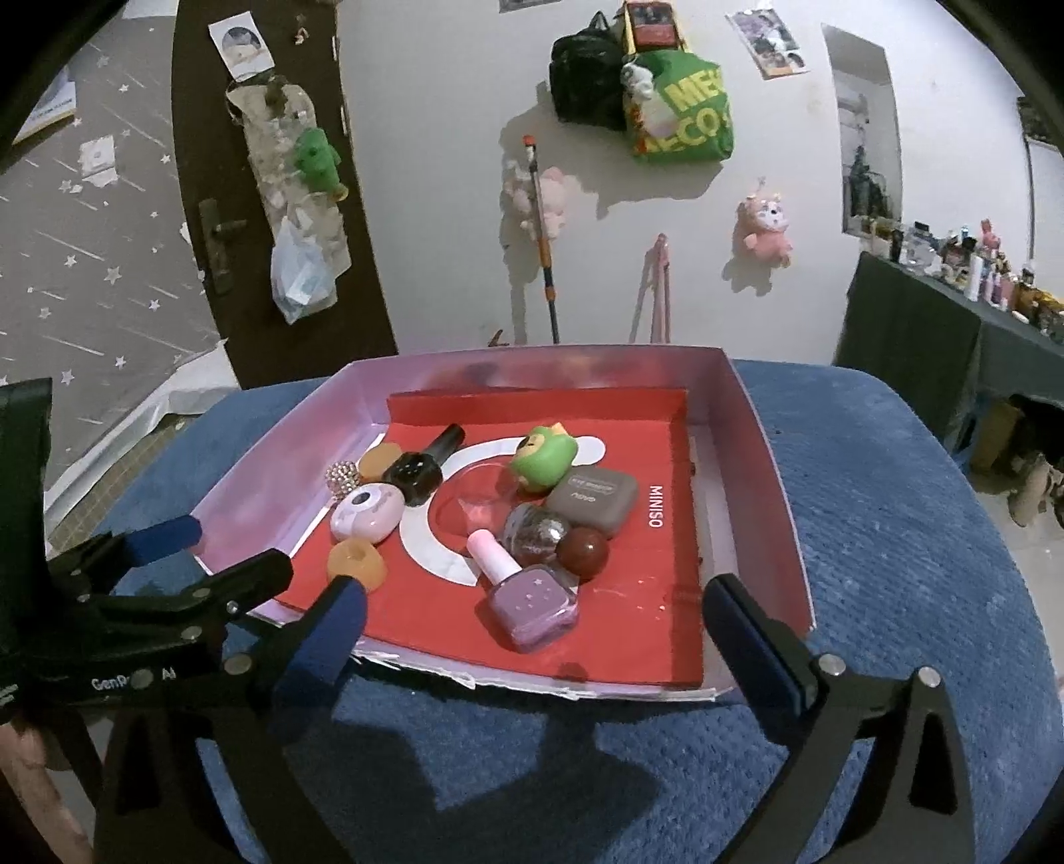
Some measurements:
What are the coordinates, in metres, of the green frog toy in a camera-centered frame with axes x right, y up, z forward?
0.006, 0.004, 0.249
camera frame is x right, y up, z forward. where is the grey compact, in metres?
0.034, -0.021, 0.230
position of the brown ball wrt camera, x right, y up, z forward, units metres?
0.024, -0.044, 0.199
